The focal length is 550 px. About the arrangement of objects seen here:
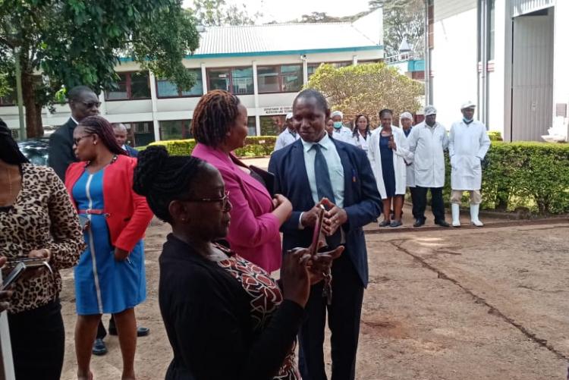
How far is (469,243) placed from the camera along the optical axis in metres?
7.98

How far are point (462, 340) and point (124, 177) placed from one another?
2989 millimetres

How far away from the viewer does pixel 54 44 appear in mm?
9391

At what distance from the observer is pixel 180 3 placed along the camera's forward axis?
1347cm

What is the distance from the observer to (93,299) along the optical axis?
148 inches

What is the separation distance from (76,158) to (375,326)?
2915 mm

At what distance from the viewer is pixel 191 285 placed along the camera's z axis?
164 centimetres

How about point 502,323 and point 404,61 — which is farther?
point 404,61

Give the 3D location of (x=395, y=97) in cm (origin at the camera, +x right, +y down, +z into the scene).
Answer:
(507, -423, 2533)

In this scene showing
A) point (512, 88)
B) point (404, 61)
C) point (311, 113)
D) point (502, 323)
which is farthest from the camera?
point (404, 61)

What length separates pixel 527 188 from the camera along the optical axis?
9516 millimetres

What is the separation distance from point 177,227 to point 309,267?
461 mm

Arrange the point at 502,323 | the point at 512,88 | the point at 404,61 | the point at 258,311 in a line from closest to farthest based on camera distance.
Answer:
the point at 258,311 → the point at 502,323 → the point at 512,88 → the point at 404,61

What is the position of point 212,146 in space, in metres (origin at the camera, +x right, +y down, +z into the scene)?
(-0.35, -0.21, 2.73)

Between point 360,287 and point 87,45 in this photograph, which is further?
point 87,45

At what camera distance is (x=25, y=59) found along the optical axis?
15.4 metres

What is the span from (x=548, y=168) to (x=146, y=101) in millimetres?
25963

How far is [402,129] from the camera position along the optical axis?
10.2 metres

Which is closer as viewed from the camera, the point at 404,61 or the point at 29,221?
the point at 29,221

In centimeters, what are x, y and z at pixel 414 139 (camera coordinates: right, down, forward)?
(226, -88, 963)

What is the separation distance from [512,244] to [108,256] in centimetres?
592

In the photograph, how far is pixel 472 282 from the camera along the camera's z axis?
611 cm

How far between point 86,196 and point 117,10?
621 centimetres
